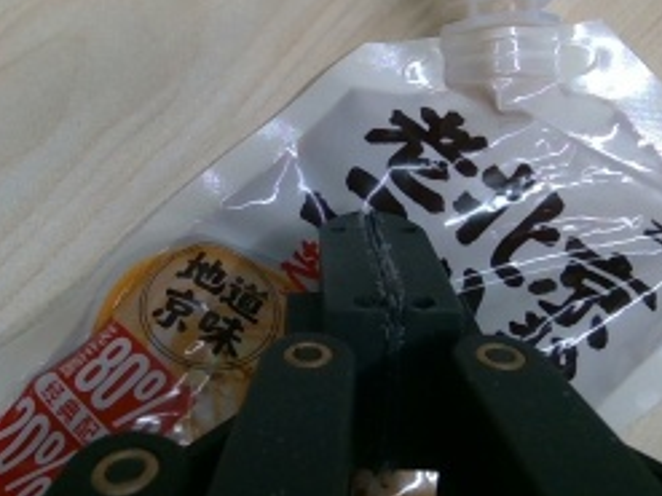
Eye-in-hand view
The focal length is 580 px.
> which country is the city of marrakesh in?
marrakesh is in morocco.
> does the spouted pouch near (499, 210) exceed 10 inches in distance from the camera
True or false?
false
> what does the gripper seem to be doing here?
it looks like the gripper is positioned over a package, probably to pick it up or move it.
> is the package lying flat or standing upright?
it's lying flat on the surface.
> the spot at pixel (657, 119) or the spot at pixel (475, 229) nearer to camera
the spot at pixel (475, 229)
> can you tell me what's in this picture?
a dark robot gripper is over a shiny, mostly white pouch with black chinese writing and a red and orange design, lying on a light wood-look surface.
> Would you say the spot at pixel (49, 347) or the spot at pixel (569, 154) is farther from the camera?
the spot at pixel (569, 154)
